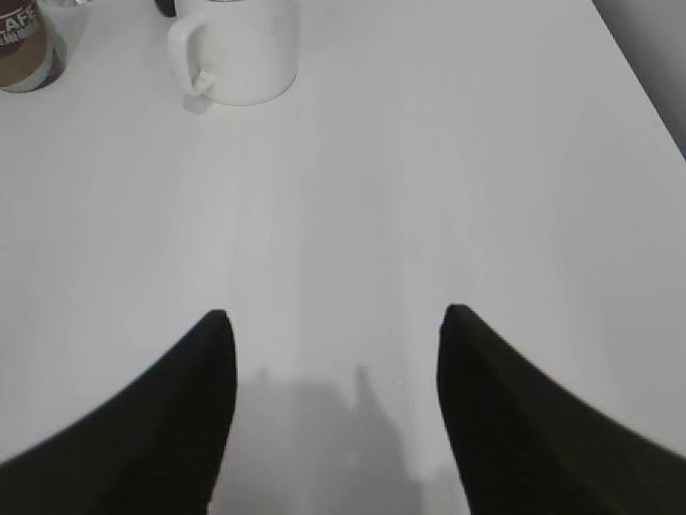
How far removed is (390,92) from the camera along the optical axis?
42.4cm

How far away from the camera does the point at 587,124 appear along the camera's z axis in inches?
16.06

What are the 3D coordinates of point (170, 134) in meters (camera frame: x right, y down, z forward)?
(-0.129, -0.076, 0.390)

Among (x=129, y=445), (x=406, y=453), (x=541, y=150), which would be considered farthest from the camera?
(x=541, y=150)

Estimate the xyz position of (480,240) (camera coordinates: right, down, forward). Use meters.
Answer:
(0.088, 0.002, 0.341)

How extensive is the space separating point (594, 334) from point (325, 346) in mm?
155

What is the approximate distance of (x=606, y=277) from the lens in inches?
12.92

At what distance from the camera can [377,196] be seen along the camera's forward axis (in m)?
0.359

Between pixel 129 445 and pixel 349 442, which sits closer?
pixel 129 445

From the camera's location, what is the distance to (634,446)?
7.0 centimetres

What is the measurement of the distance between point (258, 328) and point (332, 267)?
5.9 cm

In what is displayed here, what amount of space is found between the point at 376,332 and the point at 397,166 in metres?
0.131

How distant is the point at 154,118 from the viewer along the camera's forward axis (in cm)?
40.0

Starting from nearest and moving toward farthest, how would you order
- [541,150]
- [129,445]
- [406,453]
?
1. [129,445]
2. [406,453]
3. [541,150]

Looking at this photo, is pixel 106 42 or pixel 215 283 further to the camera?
pixel 106 42

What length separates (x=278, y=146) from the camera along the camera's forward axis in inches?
15.15

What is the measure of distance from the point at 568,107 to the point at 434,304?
0.710ft

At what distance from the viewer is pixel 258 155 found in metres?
0.379

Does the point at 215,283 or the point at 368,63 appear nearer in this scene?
the point at 215,283

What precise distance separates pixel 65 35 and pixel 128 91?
103mm

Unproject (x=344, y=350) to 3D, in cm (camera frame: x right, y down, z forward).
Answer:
(0.0, 6.3, 29.4)

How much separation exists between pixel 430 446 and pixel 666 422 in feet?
0.414

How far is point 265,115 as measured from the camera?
405mm
